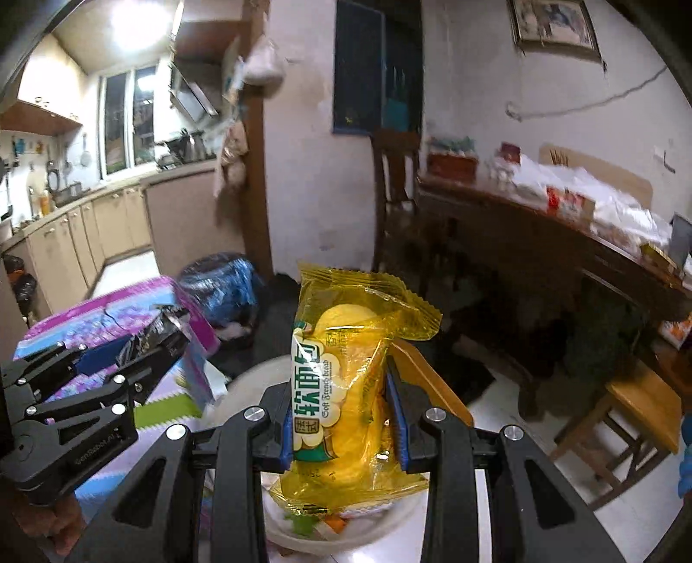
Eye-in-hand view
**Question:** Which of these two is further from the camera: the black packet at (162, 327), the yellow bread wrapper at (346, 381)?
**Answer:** black packet

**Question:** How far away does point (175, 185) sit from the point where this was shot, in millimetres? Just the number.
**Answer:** 1063

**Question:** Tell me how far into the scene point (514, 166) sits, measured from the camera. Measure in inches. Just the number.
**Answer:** 32.4

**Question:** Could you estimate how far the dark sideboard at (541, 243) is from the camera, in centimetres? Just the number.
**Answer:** 36.8

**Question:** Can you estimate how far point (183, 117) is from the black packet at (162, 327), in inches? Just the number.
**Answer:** 132.6

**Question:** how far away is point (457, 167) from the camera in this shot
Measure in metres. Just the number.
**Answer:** 1.394

